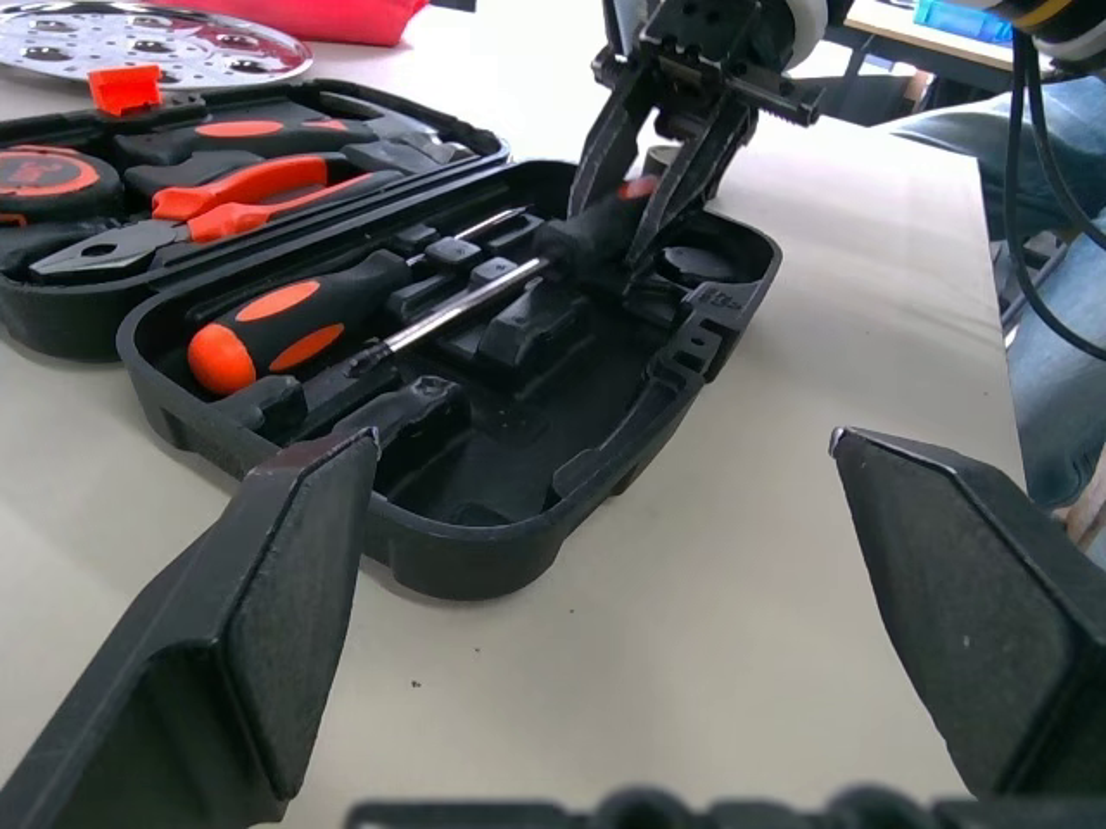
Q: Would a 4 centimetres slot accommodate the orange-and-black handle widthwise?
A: yep
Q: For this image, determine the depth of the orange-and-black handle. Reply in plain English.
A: The range from the camera to the orange-and-black handle is 19.7 centimetres.
